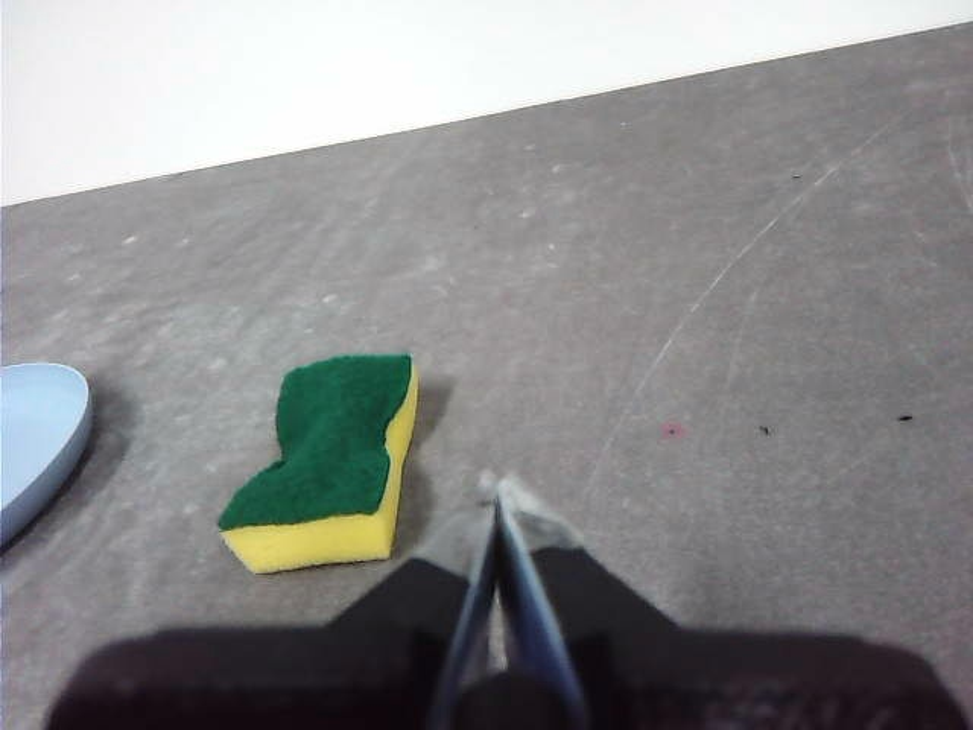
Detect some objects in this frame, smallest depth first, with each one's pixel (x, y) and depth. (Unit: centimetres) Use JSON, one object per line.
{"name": "green and yellow sponge", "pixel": [345, 423], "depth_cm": 30.0}
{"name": "light blue plate", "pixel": [46, 409], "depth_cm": 41.8}

